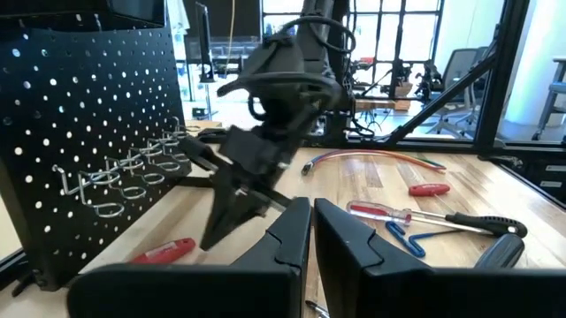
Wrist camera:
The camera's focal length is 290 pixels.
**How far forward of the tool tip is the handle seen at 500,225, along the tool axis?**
25.1 centimeters in the pointing direction.

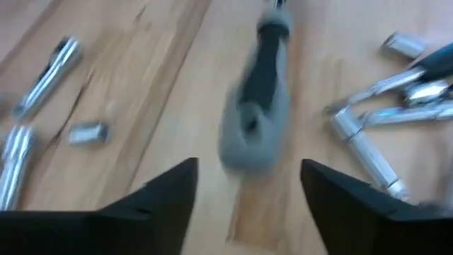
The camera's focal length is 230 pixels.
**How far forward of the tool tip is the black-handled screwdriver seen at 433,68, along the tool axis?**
8.4 centimeters in the pointing direction.

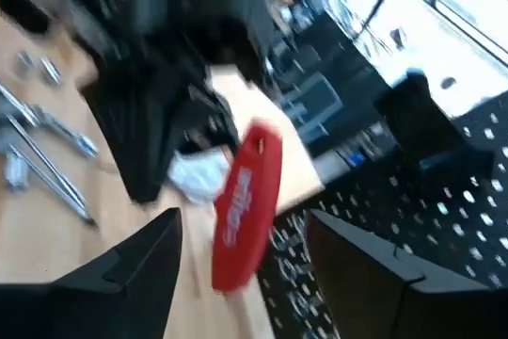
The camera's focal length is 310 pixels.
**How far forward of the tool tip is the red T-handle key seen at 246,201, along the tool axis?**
2.2 centimeters in the pointing direction.

